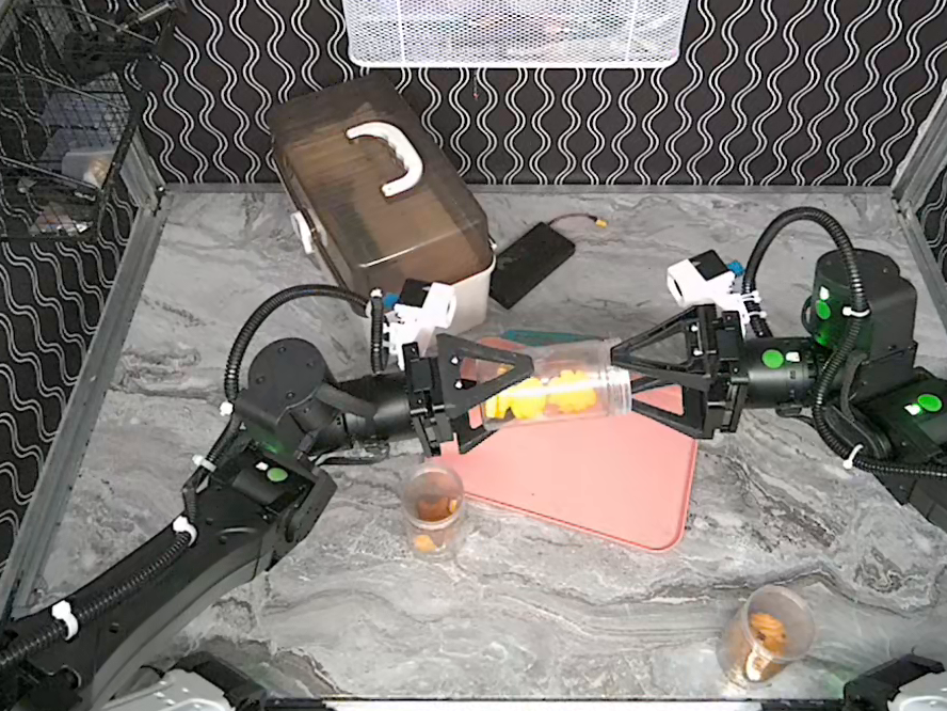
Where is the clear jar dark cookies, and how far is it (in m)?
(433, 493), 0.926 m
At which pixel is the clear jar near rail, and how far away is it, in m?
(769, 631), 0.773 m
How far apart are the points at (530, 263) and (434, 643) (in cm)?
50.7
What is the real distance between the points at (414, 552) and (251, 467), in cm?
31.8
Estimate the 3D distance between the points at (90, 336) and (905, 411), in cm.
101.2
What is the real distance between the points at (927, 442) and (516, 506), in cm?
48.2
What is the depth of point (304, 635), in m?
0.828
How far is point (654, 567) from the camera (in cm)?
87.3
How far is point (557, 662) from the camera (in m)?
0.811
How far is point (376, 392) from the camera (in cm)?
64.4
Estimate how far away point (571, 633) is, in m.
0.831
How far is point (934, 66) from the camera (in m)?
1.096
